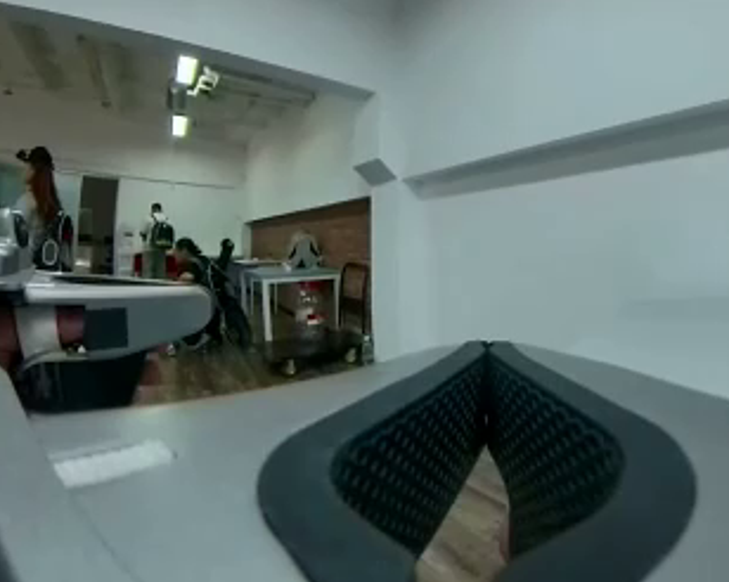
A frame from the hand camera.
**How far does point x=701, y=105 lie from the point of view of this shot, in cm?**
Looks like 69.2 cm.

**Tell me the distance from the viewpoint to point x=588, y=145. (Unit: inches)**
Somewhere near 47.6 in.

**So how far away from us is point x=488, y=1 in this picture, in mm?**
That's 1406 mm.

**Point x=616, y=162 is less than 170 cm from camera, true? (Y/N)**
Y

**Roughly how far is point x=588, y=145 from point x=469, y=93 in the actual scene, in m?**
approx 0.749 m

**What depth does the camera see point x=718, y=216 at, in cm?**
Depth: 81.3 cm.

